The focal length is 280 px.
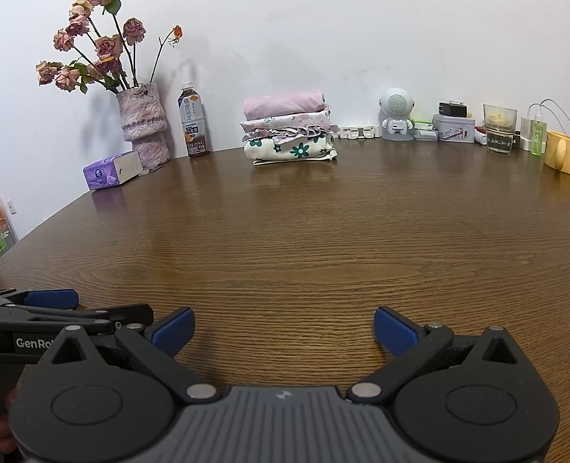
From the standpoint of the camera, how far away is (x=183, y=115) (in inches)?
26.90

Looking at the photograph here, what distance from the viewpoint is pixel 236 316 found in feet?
0.611

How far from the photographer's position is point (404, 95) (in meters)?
0.579

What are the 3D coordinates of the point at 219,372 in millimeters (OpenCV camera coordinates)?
(-38, 81, 145)

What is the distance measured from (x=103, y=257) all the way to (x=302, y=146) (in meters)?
0.379

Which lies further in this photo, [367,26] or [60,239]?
[367,26]

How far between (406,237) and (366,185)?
0.485ft

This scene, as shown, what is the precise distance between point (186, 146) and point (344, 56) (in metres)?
0.493

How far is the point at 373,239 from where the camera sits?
0.250 m

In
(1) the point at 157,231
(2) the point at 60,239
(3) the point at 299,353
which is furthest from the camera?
(2) the point at 60,239

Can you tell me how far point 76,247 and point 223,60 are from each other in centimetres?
61.2

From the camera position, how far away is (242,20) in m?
0.603

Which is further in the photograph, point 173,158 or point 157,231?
point 173,158

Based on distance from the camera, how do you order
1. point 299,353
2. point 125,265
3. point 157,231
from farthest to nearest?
1. point 157,231
2. point 125,265
3. point 299,353

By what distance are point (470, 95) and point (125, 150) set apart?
3.565 ft

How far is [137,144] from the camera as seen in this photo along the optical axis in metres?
0.696

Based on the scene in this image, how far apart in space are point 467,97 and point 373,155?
0.407 meters

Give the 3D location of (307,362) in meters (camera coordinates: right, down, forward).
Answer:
(0.013, 0.073, 0.146)

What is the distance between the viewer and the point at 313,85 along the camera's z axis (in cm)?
67.0

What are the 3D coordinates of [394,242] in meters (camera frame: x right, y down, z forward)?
(0.098, 0.009, 0.240)

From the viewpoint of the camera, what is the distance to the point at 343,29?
0.582 metres

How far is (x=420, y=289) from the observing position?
0.182 metres

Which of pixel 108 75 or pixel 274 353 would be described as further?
pixel 108 75
